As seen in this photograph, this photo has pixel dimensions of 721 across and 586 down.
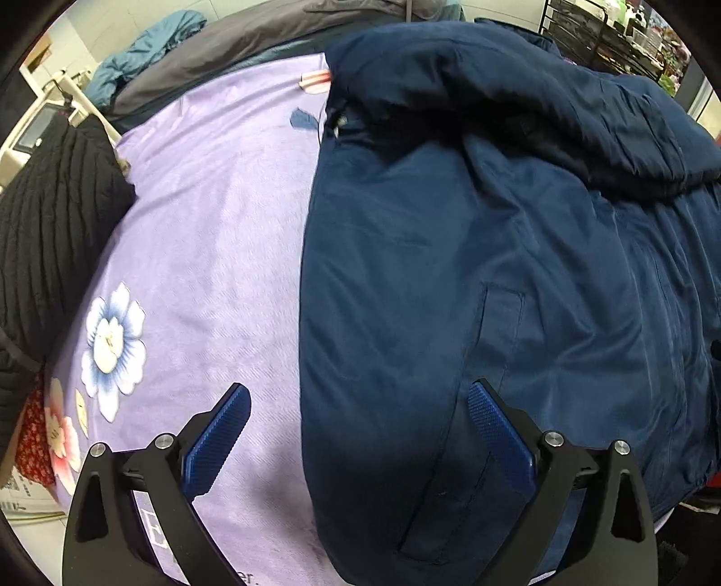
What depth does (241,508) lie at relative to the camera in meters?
0.144

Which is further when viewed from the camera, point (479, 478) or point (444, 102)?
point (444, 102)

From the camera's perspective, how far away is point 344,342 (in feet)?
0.439

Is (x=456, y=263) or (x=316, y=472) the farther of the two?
(x=456, y=263)

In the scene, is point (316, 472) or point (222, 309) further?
point (222, 309)

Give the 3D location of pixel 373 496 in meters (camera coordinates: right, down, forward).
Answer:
(0.006, 0.086, 0.102)

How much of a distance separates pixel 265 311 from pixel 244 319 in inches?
0.68

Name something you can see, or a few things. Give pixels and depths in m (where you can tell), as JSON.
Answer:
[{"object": "lilac flowered bedspread", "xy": [203, 235], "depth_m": 0.213}, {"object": "black ribbed garment", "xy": [49, 225]}, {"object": "large navy padded jacket", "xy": [517, 280], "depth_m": 0.133}]

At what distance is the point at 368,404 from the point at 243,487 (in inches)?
4.77

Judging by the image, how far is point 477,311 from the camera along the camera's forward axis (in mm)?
130

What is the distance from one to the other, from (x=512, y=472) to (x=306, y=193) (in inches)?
8.78

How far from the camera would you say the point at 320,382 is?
128 millimetres

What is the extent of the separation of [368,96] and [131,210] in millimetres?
305

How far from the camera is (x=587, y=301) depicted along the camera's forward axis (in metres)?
0.126

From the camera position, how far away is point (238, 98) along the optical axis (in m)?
0.283

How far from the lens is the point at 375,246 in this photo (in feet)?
0.483

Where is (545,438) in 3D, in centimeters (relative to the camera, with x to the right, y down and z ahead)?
(5.6, 4.1, 6.3)

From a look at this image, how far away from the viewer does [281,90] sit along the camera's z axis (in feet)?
0.880
